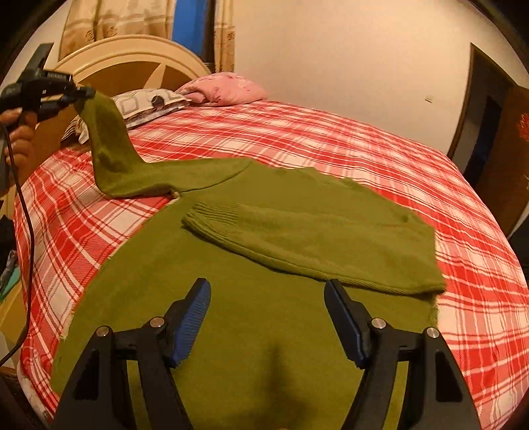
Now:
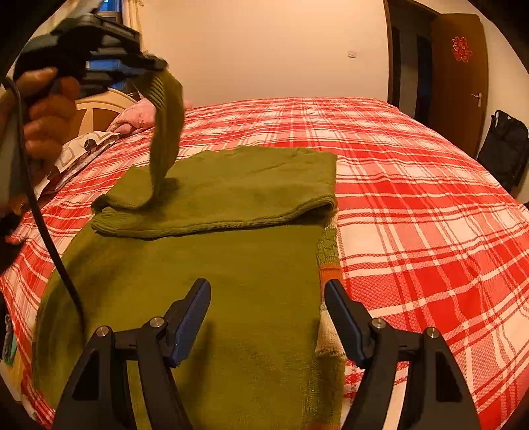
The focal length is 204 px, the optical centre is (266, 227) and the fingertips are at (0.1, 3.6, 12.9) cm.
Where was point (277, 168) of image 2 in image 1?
[396, 229]
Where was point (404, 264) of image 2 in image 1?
[465, 344]
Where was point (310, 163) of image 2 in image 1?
[421, 235]
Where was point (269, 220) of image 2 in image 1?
[400, 290]
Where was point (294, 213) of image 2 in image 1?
[420, 289]
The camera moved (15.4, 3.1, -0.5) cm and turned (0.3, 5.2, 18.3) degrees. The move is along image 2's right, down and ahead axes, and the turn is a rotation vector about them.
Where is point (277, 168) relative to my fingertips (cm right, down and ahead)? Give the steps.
In image 1: (396, 229)
Lens distortion: too large to triangulate
Estimated depth: about 29.8 cm
Right of the camera: about 1.7 cm
Down from the camera: about -8.9 cm
From the fingertips = (right, down, depth) - fingertips = (1.7, -8.9, 29.8) - (0.1, 3.6, 12.9) = (1.6, -12.5, 16.9) cm
If I closed now, would that point be between the fingertips? no
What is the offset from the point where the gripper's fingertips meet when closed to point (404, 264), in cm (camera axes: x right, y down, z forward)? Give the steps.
In image 1: (465, 344)
Lens distortion: too large to triangulate
Estimated depth: about 16.1 cm
Right of the camera: about 13.3 cm
Down from the camera: about 3.5 cm
From the fingertips = (right, down, depth) - fingertips = (13.3, 3.5, 16.1) - (0.1, 3.6, 12.9) = (13.2, -0.1, 3.2) cm
If I closed now, would that point be between the fingertips? no
